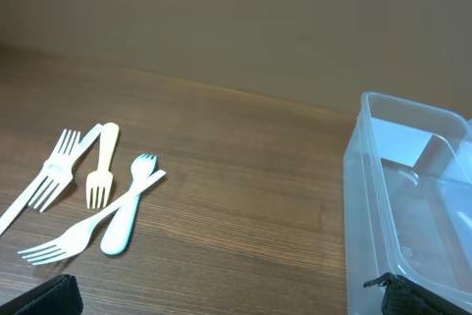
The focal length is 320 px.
Q1. Would a gripper starting at the right edge of the image have more or less risk of hitting the container at (430, 187) than one at the left edge?
A1. More.

Q2. If this picture were projected onto a translucent screen, which side would the container at (430, 187) be on for someone watching from behind it: right or left?
A2. Left.

